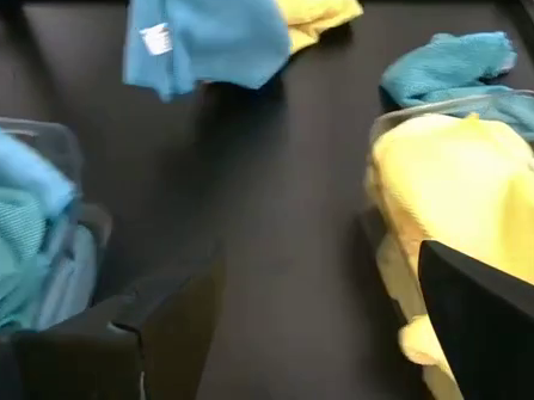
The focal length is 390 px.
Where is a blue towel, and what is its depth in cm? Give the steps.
Location: (207, 31)
Opposite edges: (127, 35), (288, 35)
Size in the image = 288 - 127 = 161 px
True size ~ 16.3 cm
Depth = focal length * true size / size in the image = 390 * 16.3 / 161 = 39.5 cm
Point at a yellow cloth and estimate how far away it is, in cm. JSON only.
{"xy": [318, 6], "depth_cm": 47.1}
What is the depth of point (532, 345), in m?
0.065
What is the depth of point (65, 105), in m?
0.431
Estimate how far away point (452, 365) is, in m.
0.091
